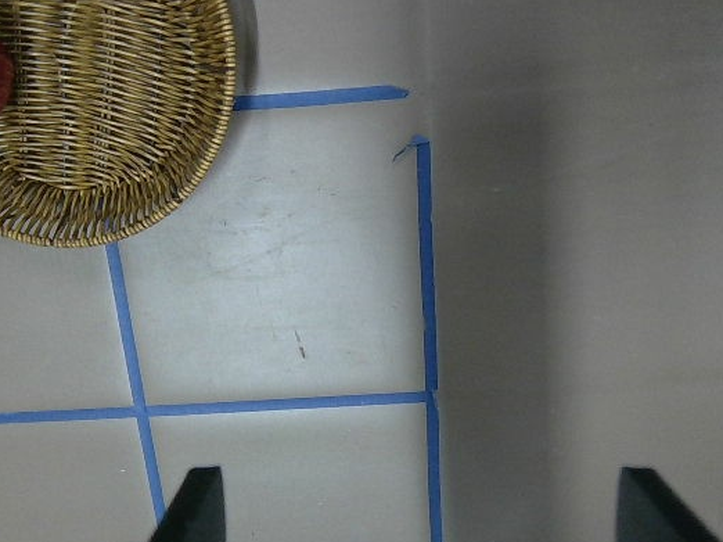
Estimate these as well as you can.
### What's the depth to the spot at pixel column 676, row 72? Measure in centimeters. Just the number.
45.1

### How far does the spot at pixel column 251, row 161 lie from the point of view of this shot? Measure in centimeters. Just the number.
47.6

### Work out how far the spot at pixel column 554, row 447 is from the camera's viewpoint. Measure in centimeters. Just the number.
54.3

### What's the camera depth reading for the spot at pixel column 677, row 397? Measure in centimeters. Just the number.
52.6

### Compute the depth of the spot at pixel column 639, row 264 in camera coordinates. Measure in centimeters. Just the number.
49.3

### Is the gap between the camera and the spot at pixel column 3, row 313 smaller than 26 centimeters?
no

